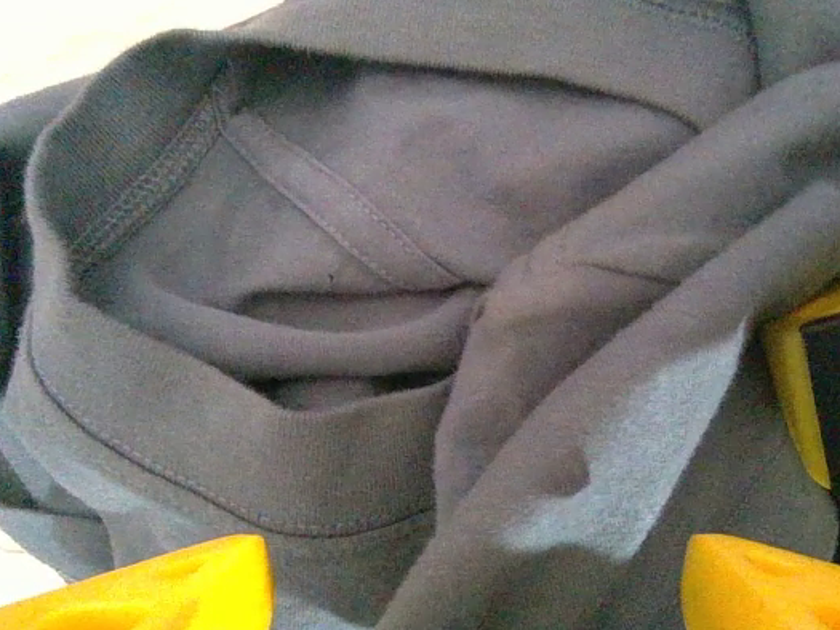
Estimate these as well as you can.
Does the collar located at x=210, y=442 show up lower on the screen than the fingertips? No.
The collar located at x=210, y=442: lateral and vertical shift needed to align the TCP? Left: 4.9 centimeters, then up: 0.4 centimeters.
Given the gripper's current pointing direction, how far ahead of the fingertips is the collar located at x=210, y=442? 2.6 centimeters.
